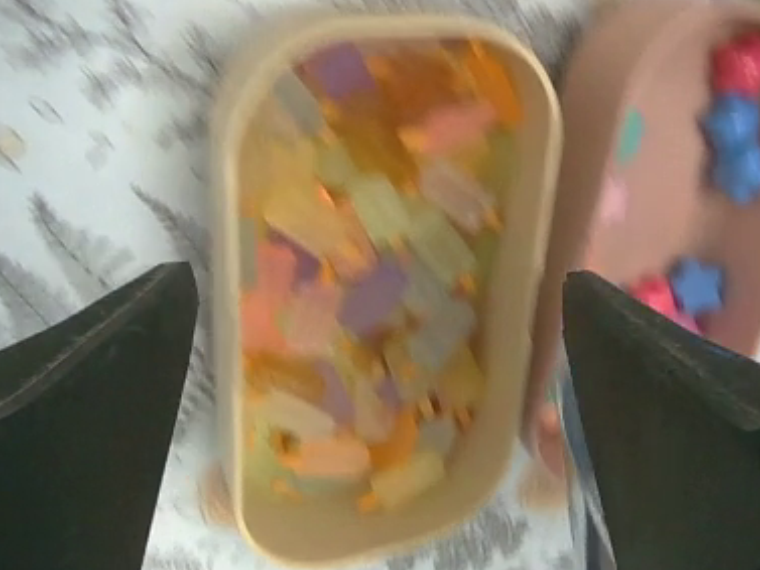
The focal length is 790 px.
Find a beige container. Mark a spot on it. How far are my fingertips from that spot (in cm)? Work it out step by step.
Where the fingertips would meet: pixel (376, 288), depth ≈ 14.9 cm
Beige container: pixel (307, 532), depth ≈ 27.7 cm
Forward = object depth − fingertip depth = 27.7 − 14.9 = 12.8 cm
Right of the fingertips ≈ -2.5 cm
Down from the fingertips ≈ 10.2 cm
Total distance = √(forward² + right² + down²) = √(12.8² + (-2.5)² + 10.2²) = 16.6 cm
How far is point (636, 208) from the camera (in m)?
0.31
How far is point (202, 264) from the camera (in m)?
0.26
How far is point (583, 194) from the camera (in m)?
0.27
